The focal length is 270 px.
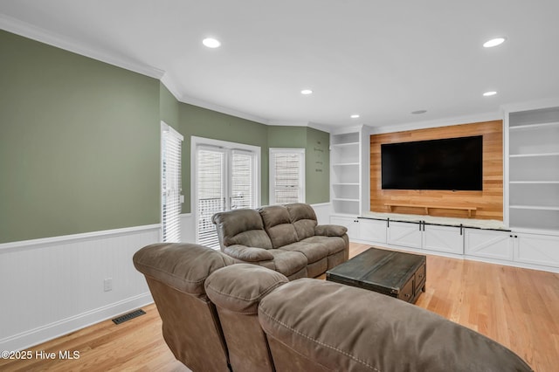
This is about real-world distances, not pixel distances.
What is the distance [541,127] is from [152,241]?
616cm

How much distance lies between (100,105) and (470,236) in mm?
5788

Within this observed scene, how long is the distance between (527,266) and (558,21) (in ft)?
12.4

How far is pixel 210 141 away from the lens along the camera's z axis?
4.30 m

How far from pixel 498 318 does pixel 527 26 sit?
2709mm

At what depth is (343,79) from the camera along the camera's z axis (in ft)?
10.9

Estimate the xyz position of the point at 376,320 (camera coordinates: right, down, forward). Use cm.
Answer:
(26, 35, 70)

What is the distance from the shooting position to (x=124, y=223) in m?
2.81

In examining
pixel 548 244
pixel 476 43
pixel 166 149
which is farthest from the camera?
pixel 548 244

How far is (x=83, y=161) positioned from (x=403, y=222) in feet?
17.4

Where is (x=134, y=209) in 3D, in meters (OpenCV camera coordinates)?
(-1.56, 0.25, 2.89)

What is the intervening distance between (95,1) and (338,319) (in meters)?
2.49

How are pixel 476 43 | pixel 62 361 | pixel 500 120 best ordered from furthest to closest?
pixel 500 120 > pixel 476 43 > pixel 62 361

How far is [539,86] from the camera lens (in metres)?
3.56

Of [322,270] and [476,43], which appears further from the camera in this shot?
[322,270]

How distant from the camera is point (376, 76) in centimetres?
322

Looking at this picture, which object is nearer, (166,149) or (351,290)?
(351,290)

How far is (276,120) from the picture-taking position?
17.8 feet

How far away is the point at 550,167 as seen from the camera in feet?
14.4

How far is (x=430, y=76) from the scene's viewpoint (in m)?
3.21

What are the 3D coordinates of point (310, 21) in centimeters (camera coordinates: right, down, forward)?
(24, -129, 211)

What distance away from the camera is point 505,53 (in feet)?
8.63

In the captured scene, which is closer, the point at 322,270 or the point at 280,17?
the point at 280,17
